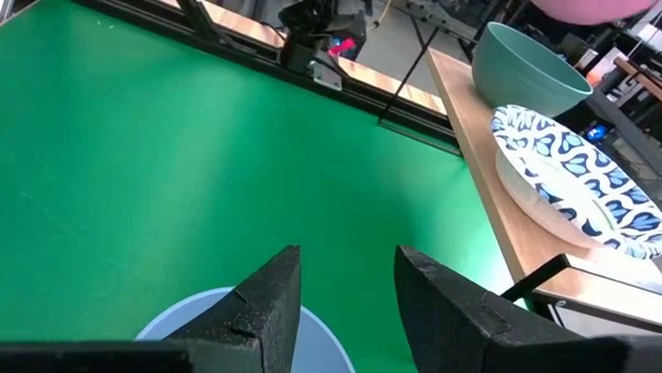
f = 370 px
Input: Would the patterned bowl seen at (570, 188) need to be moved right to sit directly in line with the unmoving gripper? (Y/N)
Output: N
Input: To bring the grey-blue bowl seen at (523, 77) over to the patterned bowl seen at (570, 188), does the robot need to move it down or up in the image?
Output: down
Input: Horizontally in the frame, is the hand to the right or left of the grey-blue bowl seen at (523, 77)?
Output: left
